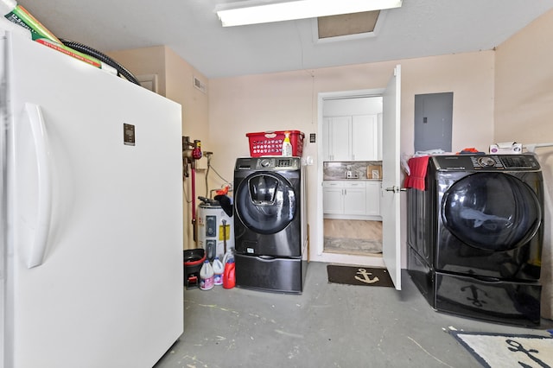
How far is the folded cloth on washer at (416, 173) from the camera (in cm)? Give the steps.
Edges: (422, 155), (417, 189)
Physical size: about 30.9 cm
Size in the image = sqrt((422 - 417)^2 + (189 - 155)^2) = 34 px
Focal length: about 220 px
Distance = focal length * physical size / size in the image = 220 * 30.9 / 34 = 199.9 cm
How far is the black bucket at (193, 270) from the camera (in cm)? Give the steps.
Edges: (194, 248), (194, 286)
Physical size: about 35.9 cm
Size in the image = 286 - 248 = 38 px
Distance = focal length * physical size / size in the image = 220 * 35.9 / 38 = 207.8 cm
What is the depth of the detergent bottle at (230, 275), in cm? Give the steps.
Edges: (230, 259), (230, 289)
Physical size: about 28.0 cm
Size in the image = 289 - 259 = 30 px
Distance = focal length * physical size / size in the image = 220 * 28.0 / 30 = 205.3 cm
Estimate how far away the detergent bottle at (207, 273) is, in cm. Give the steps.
Edges: (206, 259), (206, 290)
Physical size: about 28.6 cm
Size in the image = 290 - 259 = 31 px
Distance = focal length * physical size / size in the image = 220 * 28.6 / 31 = 203.0 cm
